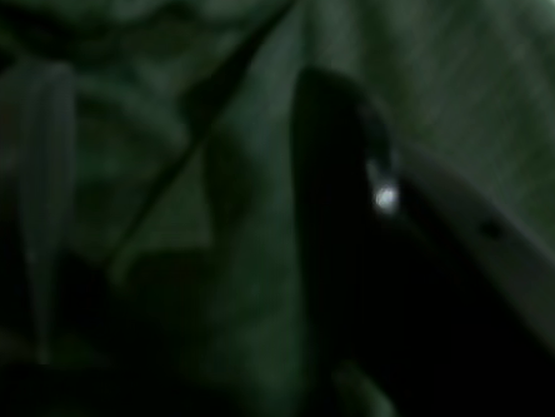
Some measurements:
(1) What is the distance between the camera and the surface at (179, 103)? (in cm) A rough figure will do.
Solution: 14
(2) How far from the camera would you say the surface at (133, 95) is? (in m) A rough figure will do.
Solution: 0.13
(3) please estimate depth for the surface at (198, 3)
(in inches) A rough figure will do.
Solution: 5
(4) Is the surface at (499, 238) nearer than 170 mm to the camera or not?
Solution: yes
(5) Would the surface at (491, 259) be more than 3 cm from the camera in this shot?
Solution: yes
